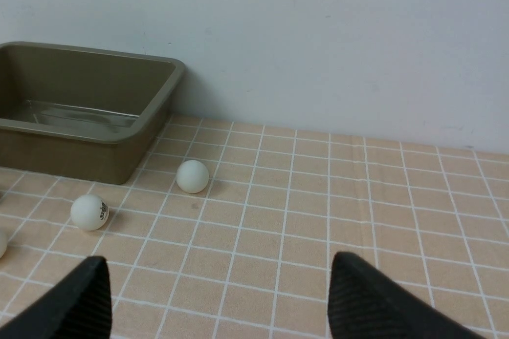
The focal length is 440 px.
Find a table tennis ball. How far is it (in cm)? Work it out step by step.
Pixel: (192, 173)
Edges: (176, 176), (209, 176)
Size in the image = 209 − 176 = 33 px
Actual size ≈ 3.9 cm
Depth = focal length × actual size ÷ size in the image = 440 × 3.9 ÷ 33 = 52.0 cm
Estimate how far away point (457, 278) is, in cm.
43.7
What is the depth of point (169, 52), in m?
0.642
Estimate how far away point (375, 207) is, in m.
0.520
